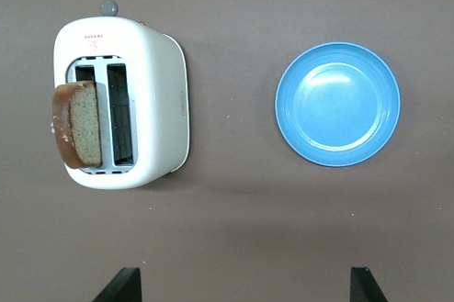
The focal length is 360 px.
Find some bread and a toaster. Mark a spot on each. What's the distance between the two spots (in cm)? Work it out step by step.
Bread: pixel (75, 114), depth ≈ 40.4 cm
Toaster: pixel (134, 63), depth ≈ 44.1 cm
Difference in the image plane ≈ 8.5 cm
Depth difference = 44.1 − 40.4 = 3.7 cm
Total distance = √(difference in the image plane² + depth difference²) = √(8.5² + 3.7²) = 9.3 cm
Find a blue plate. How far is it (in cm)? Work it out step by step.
Location: (336, 100)
Edges: (275, 104), (399, 104)
Span in the image = 399 − 275 = 124 px
Physical span ≈ 19.6 cm
Distance from the camera = focal length × physical span ÷ span in the image = 360 × 19.6 ÷ 124 = 56.9 cm
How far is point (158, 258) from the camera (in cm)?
63.5
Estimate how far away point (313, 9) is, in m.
0.575
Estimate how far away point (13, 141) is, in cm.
62.6
